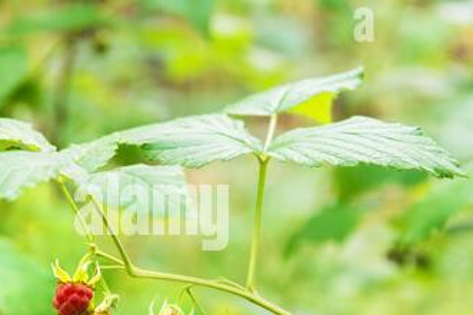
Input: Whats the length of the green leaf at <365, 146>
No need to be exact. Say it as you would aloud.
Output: Sixty-seven millimetres
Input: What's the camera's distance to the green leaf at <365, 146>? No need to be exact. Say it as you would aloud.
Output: Four hundred forty-nine millimetres
